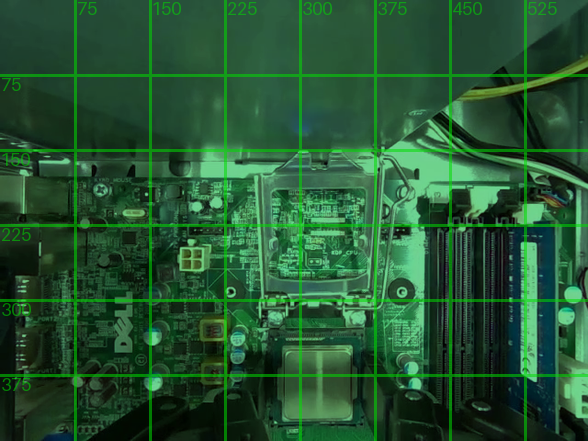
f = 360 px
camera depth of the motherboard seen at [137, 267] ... 15.7cm.
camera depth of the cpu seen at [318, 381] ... 15.2cm.
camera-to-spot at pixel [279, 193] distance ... 15.9cm.
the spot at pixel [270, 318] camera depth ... 15.7cm.
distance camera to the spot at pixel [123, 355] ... 15.6cm.
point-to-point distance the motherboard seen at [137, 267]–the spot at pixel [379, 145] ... 11.3cm.
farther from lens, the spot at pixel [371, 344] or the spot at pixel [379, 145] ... The spot at pixel [371, 344].
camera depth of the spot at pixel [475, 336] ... 15.9cm.
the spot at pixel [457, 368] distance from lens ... 15.6cm.
